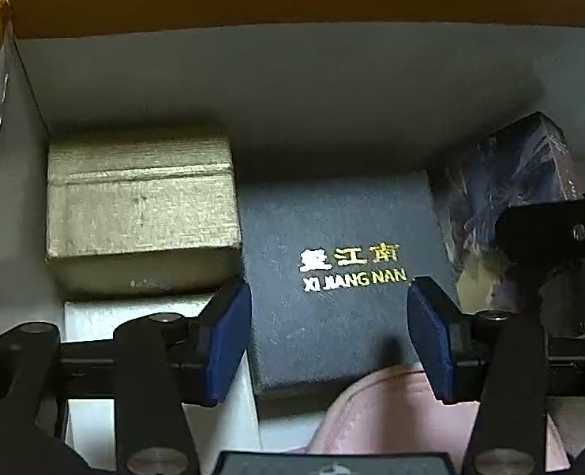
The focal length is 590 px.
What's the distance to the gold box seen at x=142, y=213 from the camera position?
Its depth is about 16.8 cm.
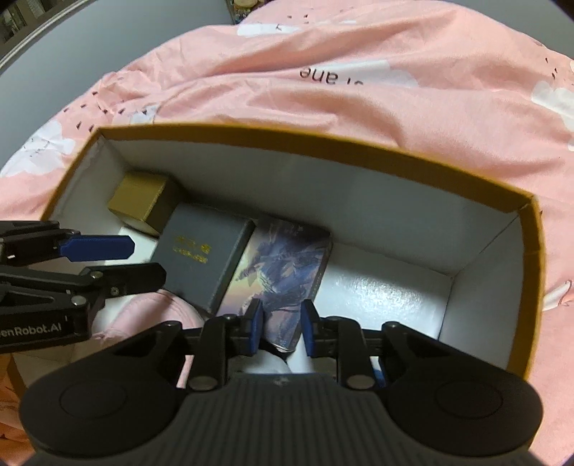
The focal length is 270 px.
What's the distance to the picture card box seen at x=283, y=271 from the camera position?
Its depth is about 18.2 cm.
